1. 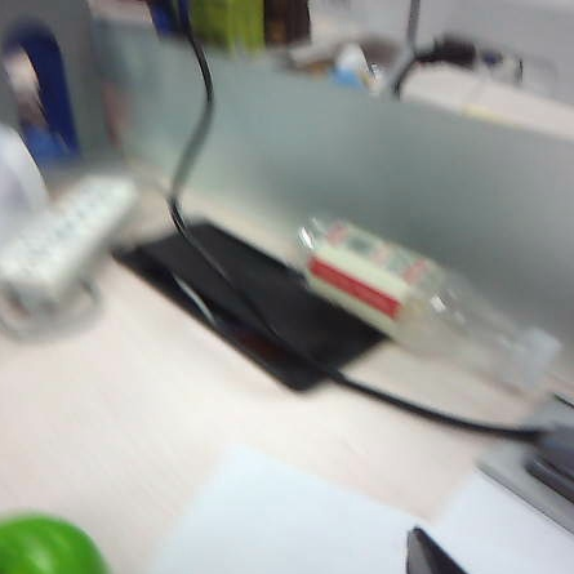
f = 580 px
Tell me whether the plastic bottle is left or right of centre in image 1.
right
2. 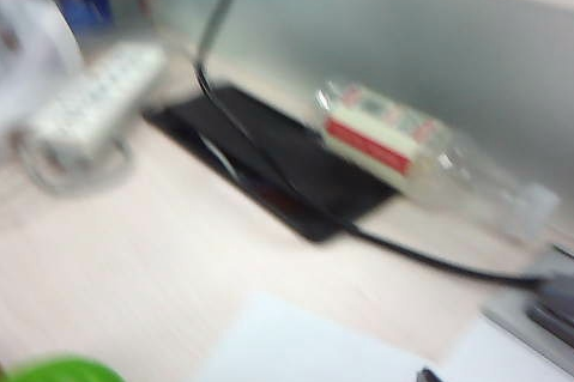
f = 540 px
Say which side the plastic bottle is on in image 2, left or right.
right
